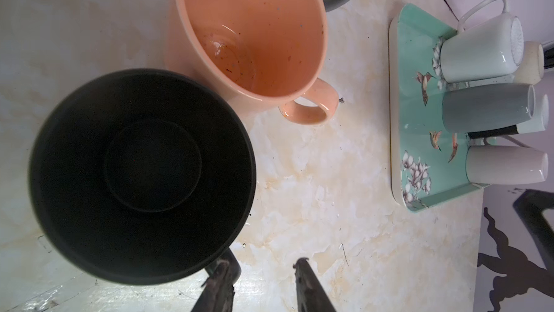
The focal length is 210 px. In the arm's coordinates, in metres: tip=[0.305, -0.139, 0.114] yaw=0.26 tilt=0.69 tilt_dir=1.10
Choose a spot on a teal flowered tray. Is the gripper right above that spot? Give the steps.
Teal flowered tray: at (429, 179)
Going straight down, the gripper lands at: (202, 221)
Offset right in the image ≈ 0.417 m
Offset up in the image ≈ 0.020 m
Image right, in the arm's axes = (cos(yaw), sin(yaw)) = (cos(0.26), sin(0.26)) = (0.966, 0.257)
Image up, in the arm's axes = (-sin(yaw), cos(yaw)) = (-0.257, 0.966)
Move = offset right × image right + offset up × image up = 0.417 × (0.966, 0.257) + 0.020 × (-0.257, 0.966) = (0.398, 0.126) m
Goal = tip + move = (0.305, -0.139) + (0.398, 0.126) = (0.703, -0.013) m
Length of the move = √(0.398² + 0.126²) = 0.417 m
Lined up (within 0.02 m)? 0.417 ≥ 0.02, so no
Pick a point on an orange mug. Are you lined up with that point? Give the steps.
Orange mug: at (248, 33)
Going straight down, the gripper lands at: (202, 221)
Offset right in the image ≈ 0.033 m
Offset up in the image ≈ 0.155 m
Image right, in the arm's axes = (cos(yaw), sin(yaw)) = (cos(0.26), sin(0.26)) = (0.966, 0.257)
Image up, in the arm's axes = (-sin(yaw), cos(yaw)) = (-0.257, 0.966)
Move = offset right × image right + offset up × image up = 0.033 × (0.966, 0.257) + 0.155 × (-0.257, 0.966) = (-0.008, 0.158) m
Goal = tip + move = (0.305, -0.139) + (-0.008, 0.158) = (0.297, 0.019) m
Length of the move = √((-0.008)² + 0.158²) = 0.158 m
Lined up (within 0.02 m)? 0.158 ≥ 0.02, so no
